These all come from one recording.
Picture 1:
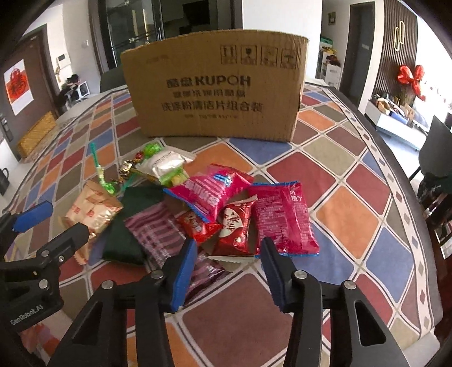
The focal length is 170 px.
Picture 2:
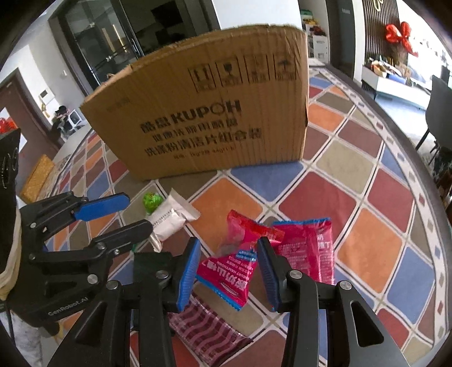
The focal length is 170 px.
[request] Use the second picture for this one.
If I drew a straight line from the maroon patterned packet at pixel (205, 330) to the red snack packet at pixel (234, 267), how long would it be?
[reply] 2.5 inches
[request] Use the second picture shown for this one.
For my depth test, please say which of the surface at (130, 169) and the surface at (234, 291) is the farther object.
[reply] the surface at (130, 169)
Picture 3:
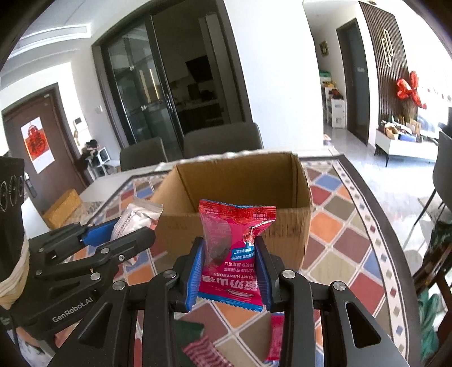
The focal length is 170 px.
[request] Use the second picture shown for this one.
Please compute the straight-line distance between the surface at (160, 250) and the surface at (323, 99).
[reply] 14.4 inches
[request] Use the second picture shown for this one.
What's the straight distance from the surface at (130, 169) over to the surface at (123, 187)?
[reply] 2.2 inches
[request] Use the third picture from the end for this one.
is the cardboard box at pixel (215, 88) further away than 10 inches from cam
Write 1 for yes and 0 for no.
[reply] 0
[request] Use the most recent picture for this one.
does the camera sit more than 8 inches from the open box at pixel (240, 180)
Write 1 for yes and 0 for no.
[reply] 1
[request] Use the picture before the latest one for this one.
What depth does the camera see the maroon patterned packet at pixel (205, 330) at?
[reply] 4.4 inches
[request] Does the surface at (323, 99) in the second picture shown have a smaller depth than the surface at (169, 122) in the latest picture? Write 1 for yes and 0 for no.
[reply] 1
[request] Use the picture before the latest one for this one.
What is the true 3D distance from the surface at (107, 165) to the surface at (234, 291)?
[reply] 14.1 inches
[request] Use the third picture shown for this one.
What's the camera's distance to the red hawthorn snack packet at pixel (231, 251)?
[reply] 4.2 inches
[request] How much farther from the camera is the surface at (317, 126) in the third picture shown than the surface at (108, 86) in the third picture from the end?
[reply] 21.4 inches
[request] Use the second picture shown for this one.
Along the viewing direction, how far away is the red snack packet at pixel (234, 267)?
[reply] 4.8 inches
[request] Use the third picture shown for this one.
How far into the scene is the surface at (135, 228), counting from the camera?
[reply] 5.0 inches
